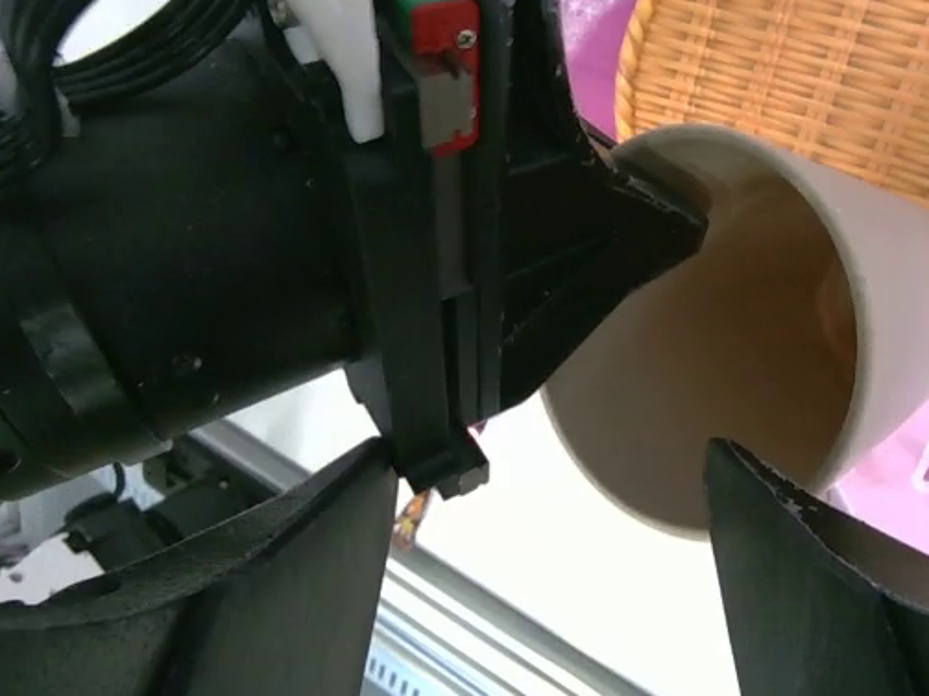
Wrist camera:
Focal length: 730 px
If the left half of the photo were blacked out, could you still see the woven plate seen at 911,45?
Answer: yes
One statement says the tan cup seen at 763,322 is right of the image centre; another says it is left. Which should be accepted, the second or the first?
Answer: the first
